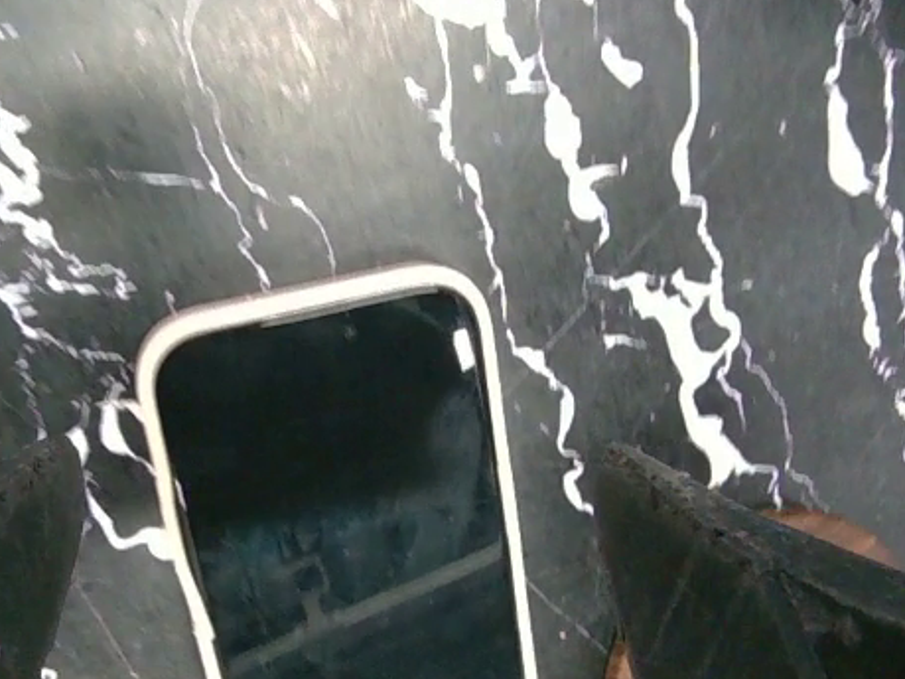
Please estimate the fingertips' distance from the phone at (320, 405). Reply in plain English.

approx 1.2 inches

